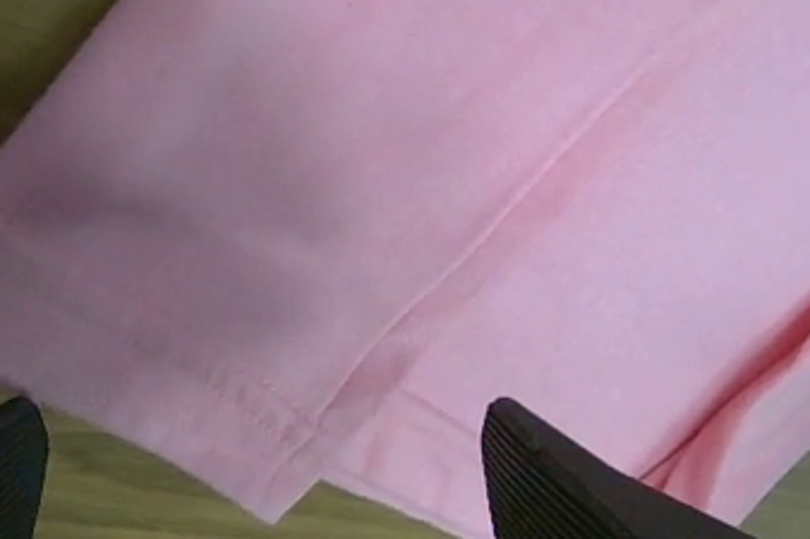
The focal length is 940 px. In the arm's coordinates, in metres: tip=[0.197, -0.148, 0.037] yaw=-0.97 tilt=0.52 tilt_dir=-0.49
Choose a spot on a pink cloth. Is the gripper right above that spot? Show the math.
Pink cloth: pixel (590, 73)
Where the gripper would land: (191, 330)
Offset right in the image ≈ 0.083 m
Offset up in the image ≈ 0.034 m
Image right, in the arm's axes = (cos(yaw), sin(yaw)) = (cos(-0.97), sin(-0.97)) = (0.565, -0.825)
Image up, in the arm's axes = (-sin(yaw), cos(yaw)) = (0.825, 0.565)
Move = offset right × image right + offset up × image up = 0.083 × (0.565, -0.825) + 0.034 × (0.825, 0.565) = (0.075, -0.049) m
Goal = tip + move = (0.197, -0.148) + (0.075, -0.049) = (0.272, -0.197) m
Distance to move = √(0.075² + (-0.049)²) = 0.090 m
Lined up (within 0.02 m)? 0.090 ≥ 0.02, so no
